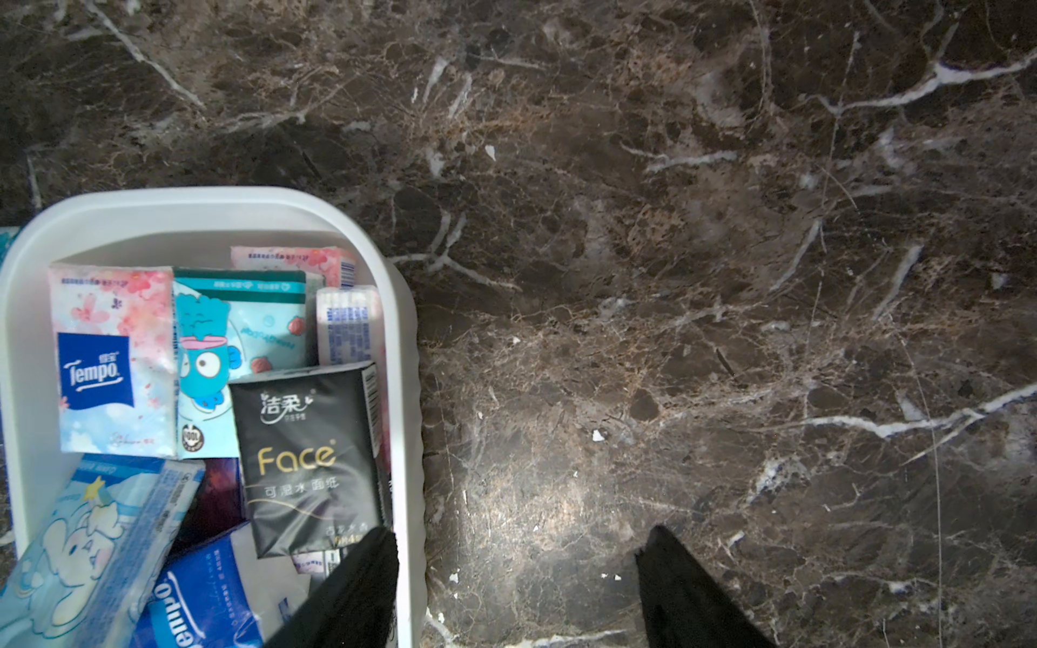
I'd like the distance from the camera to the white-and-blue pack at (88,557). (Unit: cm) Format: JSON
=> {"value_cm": 13.8}
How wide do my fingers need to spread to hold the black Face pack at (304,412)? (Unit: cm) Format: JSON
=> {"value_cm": 4.7}
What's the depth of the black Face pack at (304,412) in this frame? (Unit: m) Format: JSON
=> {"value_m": 0.130}
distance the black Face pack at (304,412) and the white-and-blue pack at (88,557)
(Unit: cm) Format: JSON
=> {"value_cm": 10.3}
